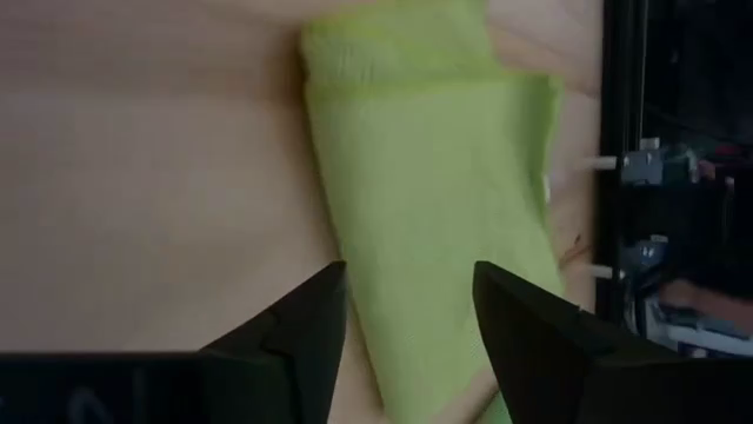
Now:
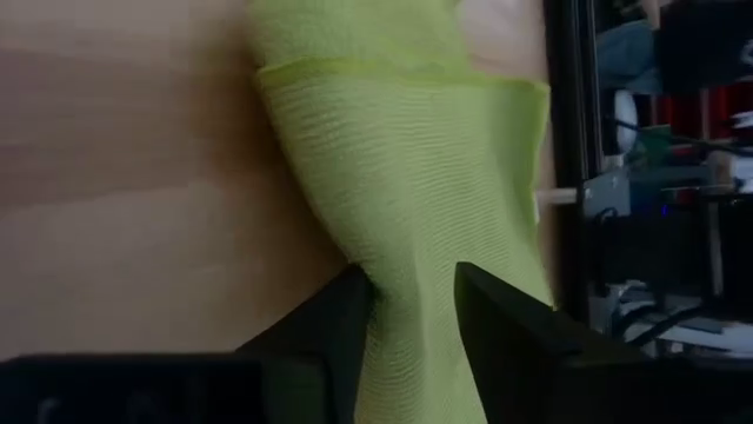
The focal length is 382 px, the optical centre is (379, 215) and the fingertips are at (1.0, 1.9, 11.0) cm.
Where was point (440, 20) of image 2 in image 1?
[468, 24]
